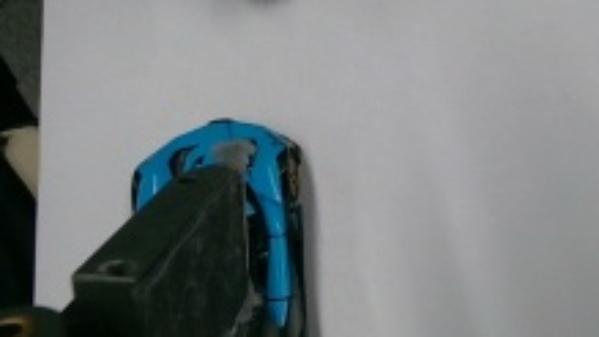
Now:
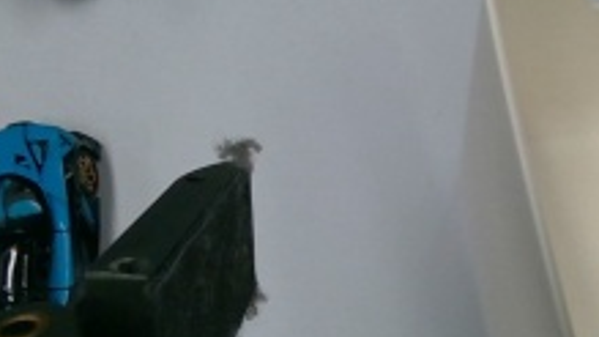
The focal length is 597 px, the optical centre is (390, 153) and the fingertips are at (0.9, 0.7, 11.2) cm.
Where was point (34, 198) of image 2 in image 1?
[245, 199]
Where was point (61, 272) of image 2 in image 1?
[279, 281]
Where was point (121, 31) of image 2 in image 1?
[317, 33]
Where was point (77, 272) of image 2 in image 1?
[295, 282]
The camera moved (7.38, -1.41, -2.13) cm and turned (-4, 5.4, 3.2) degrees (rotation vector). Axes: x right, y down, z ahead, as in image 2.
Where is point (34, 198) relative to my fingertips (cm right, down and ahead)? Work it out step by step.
Match in image 1: (245, 199)
Lens distortion: small
Without the rotation = (245, 199) rotated by (4, -5.4, -3.2) degrees = (186, 168)
Shift in x = 186 - 34 = 152 px
Pixels from centre = 186 - 390 = -204 px
Depth = (focal length * move right - pixels from centre * move ahead) / shift = (597 * 7.38 - (-204) * (-2.13)) / 152 = (4405.86 - 434.52) / 152 = 3971.34 / 152 = 26.1 cm
Right of the camera: about -15.7 cm
Down from the camera: about 2.0 cm
Offset = (right, down, depth) - fingertips = (-15.7, 2.0, 26.1) - (0.9, 0.7, 11.2) = (-16.6, 1.3, 14.9) cm
Between the fingers? no
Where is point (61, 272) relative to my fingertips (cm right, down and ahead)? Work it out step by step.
Match in image 1: (279, 281)
Lens distortion: small
Without the rotation = (279, 281) rotated by (4, -5.4, -3.2) degrees = (228, 248)
Shift in x = 228 - 61 = 167 px
Pixels from centre = 228 - 390 = -162 px
Depth = (focal length * move right - pixels from centre * move ahead) / shift = (597 * 7.38 - (-162) * (-2.13)) / 167 = (4405.86 - 345.06) / 167 = 4060.8 / 167 = 24.3 cm
Right of the camera = (x - centre x) * depth / focal length = (61 - 390) * 24.3 / 597 = -13.4 cm
Down from the camera = (y - centre y) * depth / focal length = (272 - 153) * 24.3 / 597 = 4.8 cm
Offset = (right, down, depth) - fingertips = (-13.4, 4.8, 24.3) - (0.9, 0.7, 11.2) = (-14.3, 4.1, 13.1) cm
Between the fingers? no
